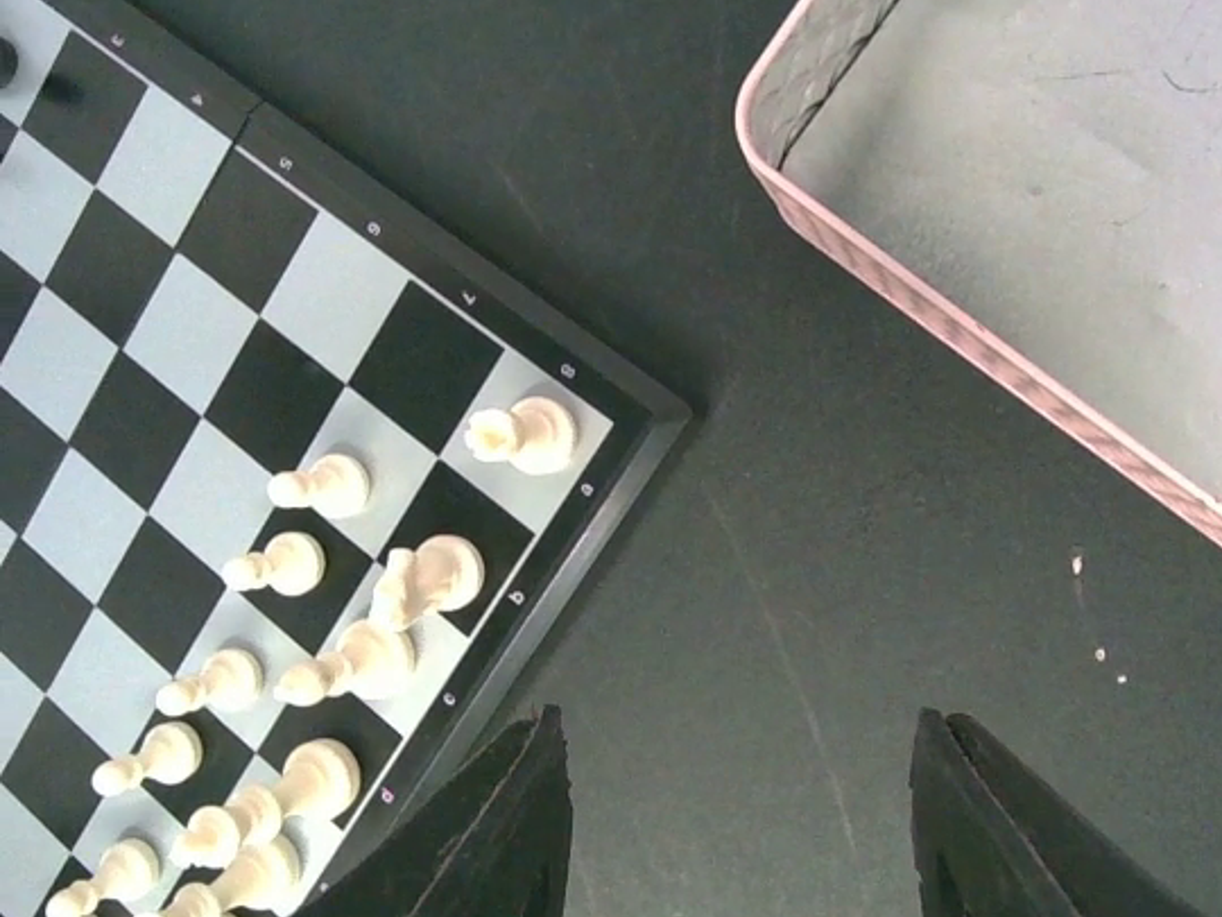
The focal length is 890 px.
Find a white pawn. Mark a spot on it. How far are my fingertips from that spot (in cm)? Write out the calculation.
Where the fingertips would meet: pixel (740, 764), depth: about 9.6 cm
White pawn: pixel (288, 567), depth: about 21.9 cm
Forward = object depth - fingertip depth = 21.9 - 9.6 = 12.3 cm
Right of the fingertips: about -10.9 cm
Down from the fingertips: about -0.6 cm
Straight-line distance = sqrt(forward^2 + right^2 + down^2) = sqrt(12.3^2 + (-10.9)^2 + (-0.6)^2) = 16.4 cm
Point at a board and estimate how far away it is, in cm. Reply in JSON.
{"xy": [229, 306], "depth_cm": 22.9}
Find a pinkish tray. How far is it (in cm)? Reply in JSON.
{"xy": [1128, 148], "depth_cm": 19.1}
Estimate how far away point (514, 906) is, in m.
0.07
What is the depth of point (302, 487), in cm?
20.7
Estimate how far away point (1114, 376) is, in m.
0.19
